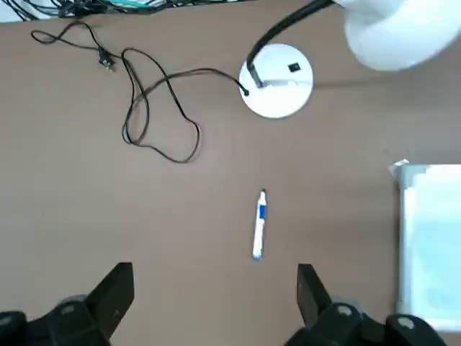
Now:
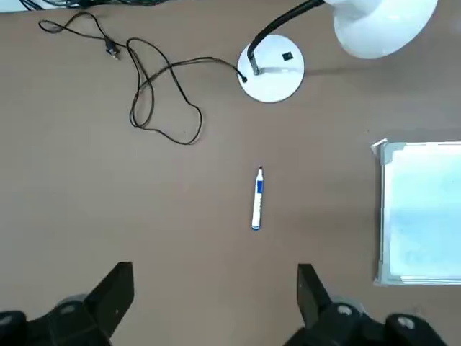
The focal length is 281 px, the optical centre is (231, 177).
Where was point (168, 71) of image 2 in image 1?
[164, 83]
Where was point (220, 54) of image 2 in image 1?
[220, 65]
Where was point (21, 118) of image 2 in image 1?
[11, 132]
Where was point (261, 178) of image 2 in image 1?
[263, 202]
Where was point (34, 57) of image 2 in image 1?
[26, 68]
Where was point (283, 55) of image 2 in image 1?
[289, 66]
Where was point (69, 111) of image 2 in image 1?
[60, 125]
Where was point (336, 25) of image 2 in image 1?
[348, 32]
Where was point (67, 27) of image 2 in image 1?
[60, 37]
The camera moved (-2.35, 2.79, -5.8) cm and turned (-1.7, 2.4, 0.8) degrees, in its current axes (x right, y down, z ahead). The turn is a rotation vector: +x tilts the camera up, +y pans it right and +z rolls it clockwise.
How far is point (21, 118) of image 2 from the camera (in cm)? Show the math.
Same point in image 1: (11, 132)
Lens distortion: small
Corrected for the turn = (11, 132) rotated by (1.7, -2.4, -0.8) degrees = (-11, 125)
Disparity in x = -11 - 21 = -32 px
Pixels from centre = -11 - 231 = -242 px
Depth = (focal length * move right - pixels from centre * move ahead) / disparity = (281 * (-2.35) - (-242) * (-5.8)) / (-32) = (-660.35 - 1403.6) / (-32) = -2063.95 / (-32) = 64.5 cm
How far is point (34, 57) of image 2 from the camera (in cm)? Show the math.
Same point in image 1: (26, 68)
Lens distortion: small
Corrected for the turn = (26, 68) rotated by (1.7, -2.4, -0.8) degrees = (3, 58)
Disparity in x = 3 - 34 = -31 px
Pixels from centre = 3 - 231 = -228 px
Depth = (focal length * move right - pixels from centre * move ahead) / disparity = (281 * (-2.35) - (-228) * (-5.8)) / (-31) = (-660.35 - 1322.4) / (-31) = -1982.75 / (-31) = 64.0 cm
